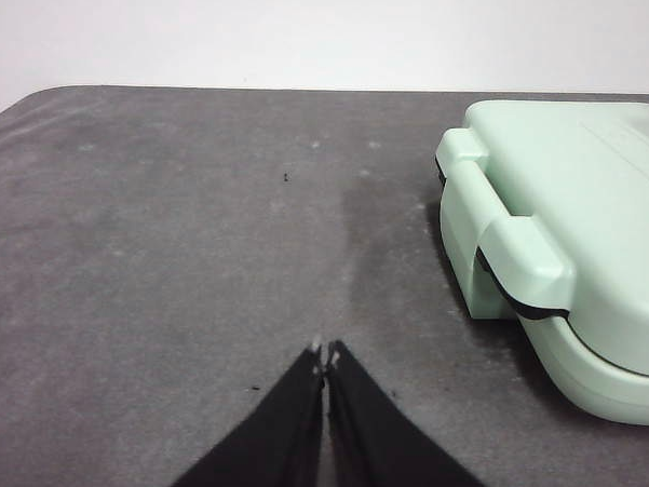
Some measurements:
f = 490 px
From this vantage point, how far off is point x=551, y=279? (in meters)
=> About 0.216 m from the camera.
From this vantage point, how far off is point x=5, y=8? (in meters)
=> About 0.618 m from the camera.
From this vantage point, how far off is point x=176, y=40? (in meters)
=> About 0.649 m from the camera.
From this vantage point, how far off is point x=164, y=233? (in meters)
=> About 0.377 m from the camera.
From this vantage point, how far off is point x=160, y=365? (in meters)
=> About 0.270 m from the camera.
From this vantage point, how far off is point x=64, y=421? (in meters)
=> About 0.240 m from the camera.
